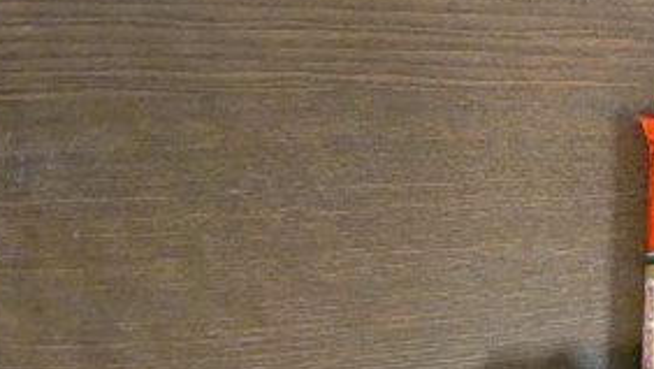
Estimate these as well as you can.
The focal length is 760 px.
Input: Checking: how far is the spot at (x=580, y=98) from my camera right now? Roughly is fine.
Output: 35 cm
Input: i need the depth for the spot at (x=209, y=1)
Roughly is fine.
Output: 35 cm
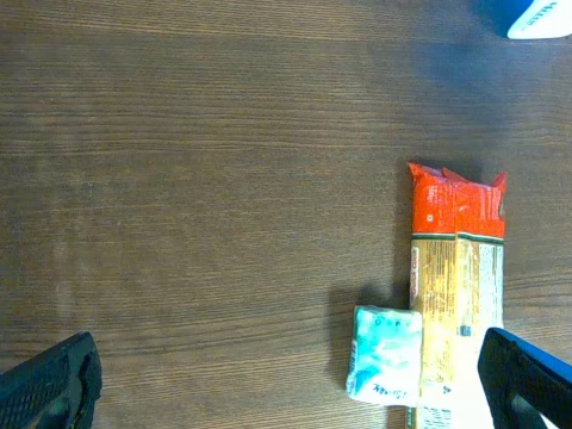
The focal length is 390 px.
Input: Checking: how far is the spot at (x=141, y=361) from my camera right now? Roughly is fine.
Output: 31 cm
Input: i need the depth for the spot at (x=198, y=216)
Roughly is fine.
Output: 33 cm
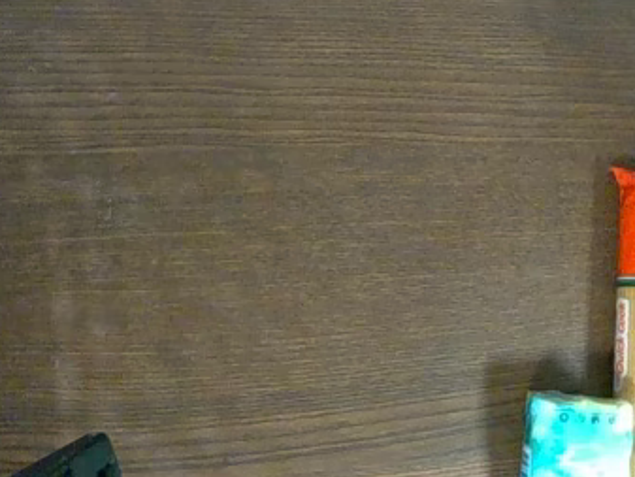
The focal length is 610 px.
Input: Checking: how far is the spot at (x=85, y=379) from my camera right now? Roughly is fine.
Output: 33 cm
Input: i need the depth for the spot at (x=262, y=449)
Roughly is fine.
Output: 32 cm
